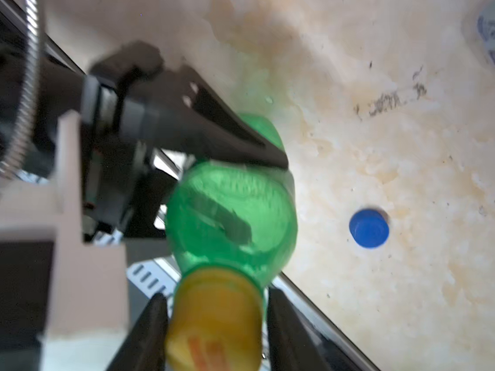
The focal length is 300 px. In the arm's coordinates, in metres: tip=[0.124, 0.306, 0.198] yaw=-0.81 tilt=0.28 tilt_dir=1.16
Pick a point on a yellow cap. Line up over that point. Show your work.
Yellow cap: at (214, 337)
Where the gripper would land: (220, 312)
Error right in the image ≈ 0.000 m
Error up in the image ≈ 0.004 m
Image right, in the arm's axes = (cos(yaw), sin(yaw)) = (cos(-0.81), sin(-0.81)) = (0.689, -0.724)
Image up, in the arm's axes = (-sin(yaw), cos(yaw)) = (0.724, 0.689)
Move = error right × image right + error up × image up = 0.000 × (0.689, -0.724) + 0.004 × (0.724, 0.689) = (0.003, 0.003) m
Goal = tip + move = (0.124, 0.306) + (0.003, 0.003) = (0.127, 0.309) m
Distance to move = √(0.003² + 0.003²) = 0.004 m
Lined up before the move (within 0.02 m)? 0.004 < 0.02, so yes
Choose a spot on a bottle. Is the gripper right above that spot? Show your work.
Bottle: at (231, 217)
Where the gripper would land: (220, 312)
Error right in the image ≈ 0.001 m
Error up in the image ≈ 0.014 m
Image right, in the arm's axes = (cos(yaw), sin(yaw)) = (cos(-0.81), sin(-0.81)) = (0.689, -0.724)
Image up, in the arm's axes = (-sin(yaw), cos(yaw)) = (0.724, 0.689)
Move = error right × image right + error up × image up = 0.001 × (0.689, -0.724) + 0.014 × (0.724, 0.689) = (0.011, 0.009) m
Goal = tip + move = (0.124, 0.306) + (0.011, 0.009) = (0.135, 0.315) m
Distance to move = √(0.011² + 0.009²) = 0.014 m
Lined up (within 0.02 m)? 0.014 < 0.02, so yes
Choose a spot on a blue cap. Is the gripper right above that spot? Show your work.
Blue cap: at (369, 226)
Where the gripper would land: (220, 312)
Error right in the image ≈ 0.117 m
Error up in the image ≈ -0.055 m (as if seen from straight overhead; perspective puts the point's pixel above the landing spot)
Image right, in the arm's axes = (cos(yaw), sin(yaw)) = (cos(-0.81), sin(-0.81)) = (0.689, -0.724)
Image up, in the arm's axes = (-sin(yaw), cos(yaw)) = (0.724, 0.689)
Move = error right × image right + error up × image up = 0.117 × (0.689, -0.724) + (-0.055) × (0.724, 0.689) = (0.041, -0.123) m
Goal = tip + move = (0.124, 0.306) + (0.041, -0.123) = (0.165, 0.183) m
Distance to move = √(0.041² + (-0.123)²) = 0.130 m
Lined up (within 0.02 m)? 0.130 ≥ 0.02, so no
